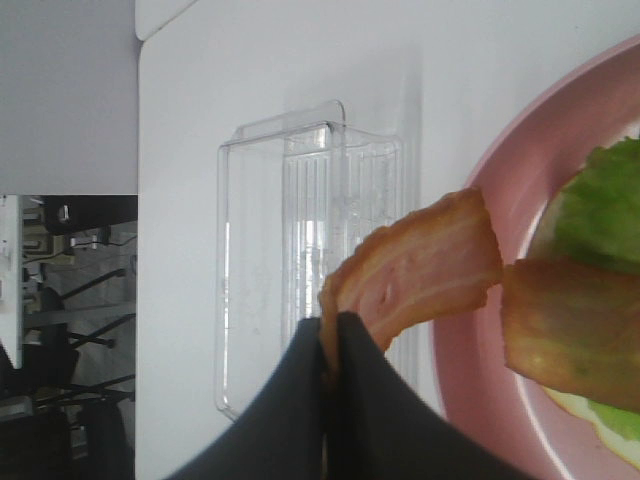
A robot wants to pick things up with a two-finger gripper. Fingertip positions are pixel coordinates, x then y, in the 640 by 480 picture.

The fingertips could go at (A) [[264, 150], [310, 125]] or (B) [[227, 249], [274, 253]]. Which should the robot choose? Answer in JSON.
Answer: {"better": "B", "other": "too_narrow"}

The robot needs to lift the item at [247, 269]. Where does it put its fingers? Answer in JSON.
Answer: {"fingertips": [[277, 110], [281, 168]]}

